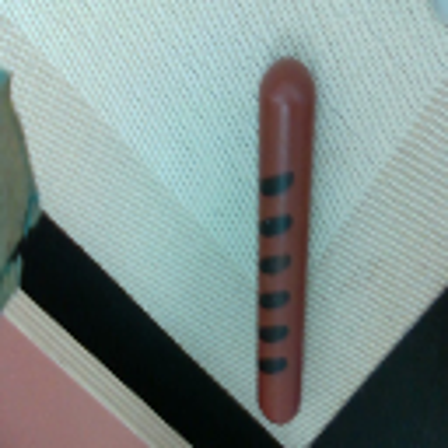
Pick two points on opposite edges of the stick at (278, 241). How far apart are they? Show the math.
True span ≈ 1.6 cm
Edge pixels: (260, 241), (306, 241)
Span in the image = 306 − 260 = 46 px
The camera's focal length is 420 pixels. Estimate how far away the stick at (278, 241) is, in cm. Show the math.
Depth = focal length × true span ÷ span in the image = 420 × 1.6 ÷ 46 = 14.6 cm
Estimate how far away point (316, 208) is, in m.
0.166
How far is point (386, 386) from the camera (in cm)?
18.6
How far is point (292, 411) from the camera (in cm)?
17.3
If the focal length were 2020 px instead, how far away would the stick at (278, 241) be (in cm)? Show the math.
Depth = focal length × true span ÷ span in the image = 2020 × 1.6 ÷ 46 = 70.3 cm
